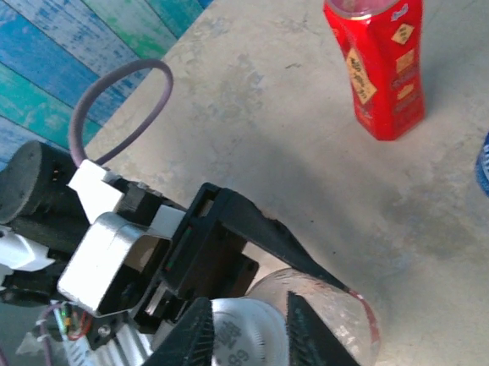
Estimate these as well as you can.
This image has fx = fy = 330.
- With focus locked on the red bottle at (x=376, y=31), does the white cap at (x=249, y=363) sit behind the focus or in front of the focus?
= in front of the focus
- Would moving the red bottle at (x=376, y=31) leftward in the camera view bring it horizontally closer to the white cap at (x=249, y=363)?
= yes
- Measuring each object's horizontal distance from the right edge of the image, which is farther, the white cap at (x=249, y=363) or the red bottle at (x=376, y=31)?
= the white cap
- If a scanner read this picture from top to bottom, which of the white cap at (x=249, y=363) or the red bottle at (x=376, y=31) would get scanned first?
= the red bottle
